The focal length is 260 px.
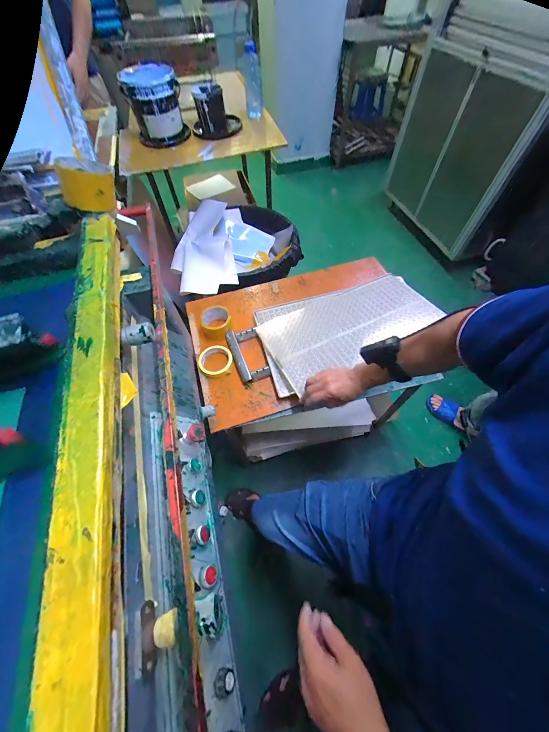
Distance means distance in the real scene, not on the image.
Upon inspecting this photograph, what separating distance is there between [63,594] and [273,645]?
1.107m

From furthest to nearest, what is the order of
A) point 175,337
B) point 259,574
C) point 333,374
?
1. point 259,574
2. point 175,337
3. point 333,374

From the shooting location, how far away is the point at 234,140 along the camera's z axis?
1173 millimetres

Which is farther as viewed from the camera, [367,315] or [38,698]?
[367,315]

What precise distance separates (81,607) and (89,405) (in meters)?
0.167

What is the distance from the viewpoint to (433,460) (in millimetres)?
1129

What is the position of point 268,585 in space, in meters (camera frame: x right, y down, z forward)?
(-0.022, 0.864, 1.035)

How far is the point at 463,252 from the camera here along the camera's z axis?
1542 mm

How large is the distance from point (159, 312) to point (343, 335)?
1.618 feet

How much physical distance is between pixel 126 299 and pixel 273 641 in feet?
4.009

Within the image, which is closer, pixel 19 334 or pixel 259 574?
pixel 19 334

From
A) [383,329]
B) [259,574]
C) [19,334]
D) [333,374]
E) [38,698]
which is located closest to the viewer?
[38,698]

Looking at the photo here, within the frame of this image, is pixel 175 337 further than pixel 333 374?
Yes

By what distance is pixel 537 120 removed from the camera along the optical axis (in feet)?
2.978

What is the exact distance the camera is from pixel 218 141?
3.801 feet

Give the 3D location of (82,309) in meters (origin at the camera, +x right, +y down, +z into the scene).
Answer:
(-0.249, -0.074, 0.342)

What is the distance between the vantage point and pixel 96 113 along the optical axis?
1264 mm

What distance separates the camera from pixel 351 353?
0.706 meters

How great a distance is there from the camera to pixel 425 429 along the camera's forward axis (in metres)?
1.222

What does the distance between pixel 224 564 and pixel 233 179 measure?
2.369 m

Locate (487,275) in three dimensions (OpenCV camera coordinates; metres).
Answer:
(1.308, -0.558, 1.620)

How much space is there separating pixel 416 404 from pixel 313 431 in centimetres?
55.7

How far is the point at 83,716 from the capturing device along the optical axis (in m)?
0.168
